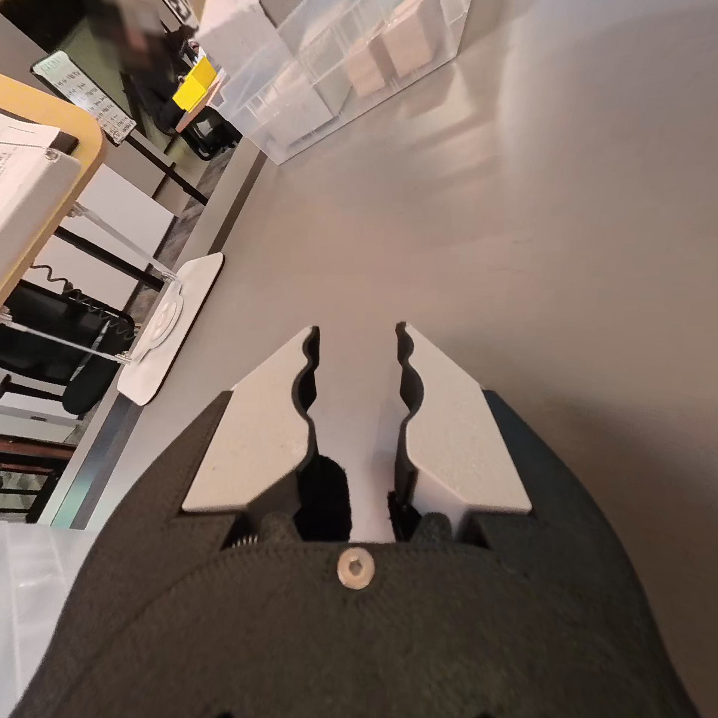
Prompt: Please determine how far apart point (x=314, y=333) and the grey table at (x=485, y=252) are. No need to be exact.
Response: 11 cm.

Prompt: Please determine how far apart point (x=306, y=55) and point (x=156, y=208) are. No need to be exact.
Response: 498 cm.

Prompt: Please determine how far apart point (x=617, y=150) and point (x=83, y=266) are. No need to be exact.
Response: 473 cm.

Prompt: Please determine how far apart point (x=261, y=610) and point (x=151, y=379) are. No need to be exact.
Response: 42 cm.

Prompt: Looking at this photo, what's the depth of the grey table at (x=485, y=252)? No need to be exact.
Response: 17 cm.

